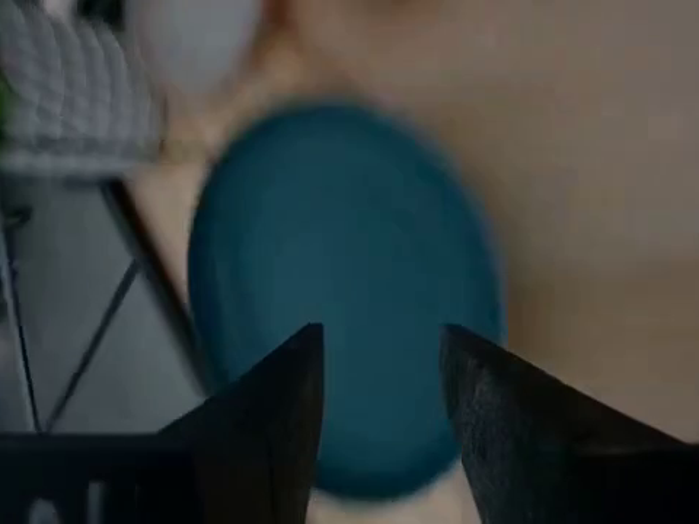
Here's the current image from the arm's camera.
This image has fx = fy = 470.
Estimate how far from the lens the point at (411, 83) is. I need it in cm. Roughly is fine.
Around 27 cm.
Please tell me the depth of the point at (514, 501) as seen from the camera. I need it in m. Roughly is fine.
About 0.07 m from the camera.
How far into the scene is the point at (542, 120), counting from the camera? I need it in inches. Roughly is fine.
Estimated at 7 in.
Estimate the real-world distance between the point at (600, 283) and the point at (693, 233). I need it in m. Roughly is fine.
Roughly 0.03 m.
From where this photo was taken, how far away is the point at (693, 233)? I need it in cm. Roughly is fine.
16 cm from the camera.
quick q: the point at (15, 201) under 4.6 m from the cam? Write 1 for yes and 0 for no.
1
